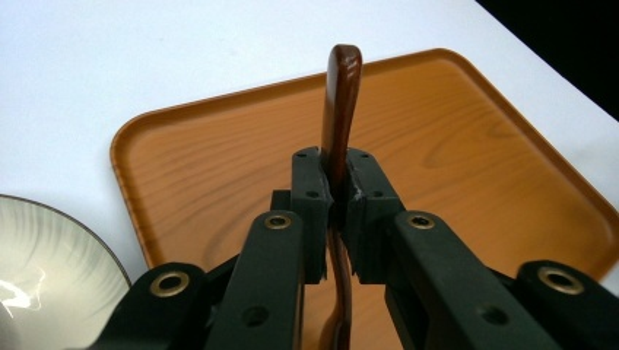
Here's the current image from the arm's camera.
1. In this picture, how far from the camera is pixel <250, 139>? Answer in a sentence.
I'd estimate 24.7 cm.
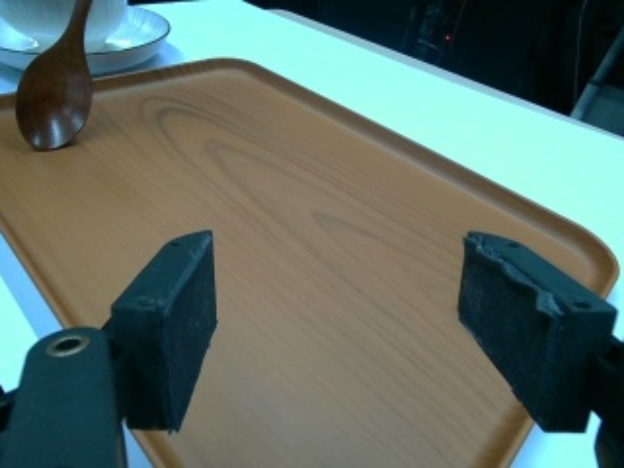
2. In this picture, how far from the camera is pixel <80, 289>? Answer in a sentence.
I'd estimate 19.5 cm.
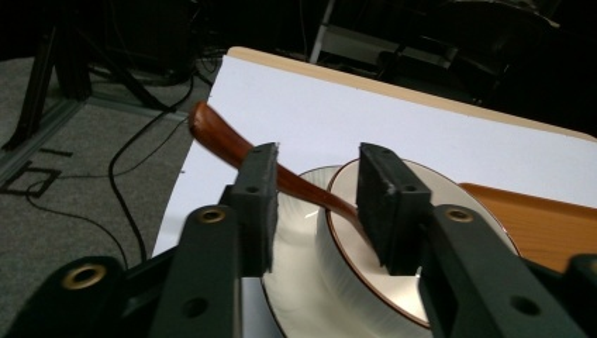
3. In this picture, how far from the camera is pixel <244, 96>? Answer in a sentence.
I'd estimate 35.6 cm.
